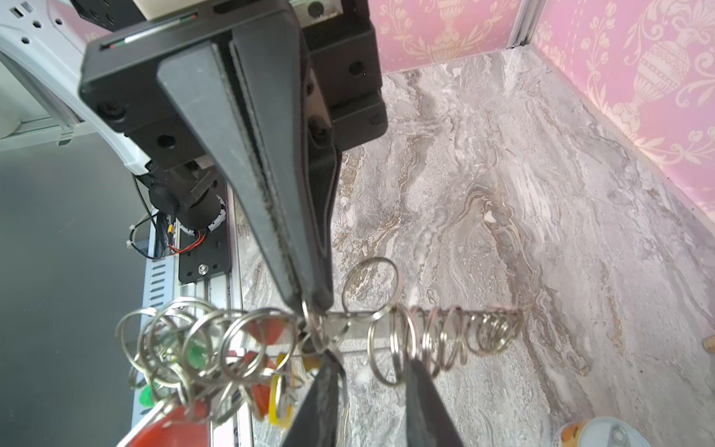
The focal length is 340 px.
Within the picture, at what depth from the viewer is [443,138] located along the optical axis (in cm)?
61.6

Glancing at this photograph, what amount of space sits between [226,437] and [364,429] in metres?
0.154

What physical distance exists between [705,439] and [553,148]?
1.359 feet

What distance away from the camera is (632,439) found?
33.5 cm

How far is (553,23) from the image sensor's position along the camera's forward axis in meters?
0.711

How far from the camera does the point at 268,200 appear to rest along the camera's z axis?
0.093 meters

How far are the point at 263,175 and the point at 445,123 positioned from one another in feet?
1.975

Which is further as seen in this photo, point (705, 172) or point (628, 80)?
point (628, 80)

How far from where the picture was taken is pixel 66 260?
0.520m

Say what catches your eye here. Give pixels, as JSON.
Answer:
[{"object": "keyring", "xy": [371, 342]}]

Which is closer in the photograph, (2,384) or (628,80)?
(2,384)

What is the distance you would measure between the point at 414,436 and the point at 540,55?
2.902 ft

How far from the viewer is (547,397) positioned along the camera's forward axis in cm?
40.9

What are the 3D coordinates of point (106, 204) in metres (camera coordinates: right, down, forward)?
(-0.411, -0.032, 0.568)

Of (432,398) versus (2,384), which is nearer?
(432,398)

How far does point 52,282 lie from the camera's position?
503mm

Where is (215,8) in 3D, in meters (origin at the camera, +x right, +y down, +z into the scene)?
(-0.047, -0.068, 0.108)

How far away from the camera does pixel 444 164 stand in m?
0.585
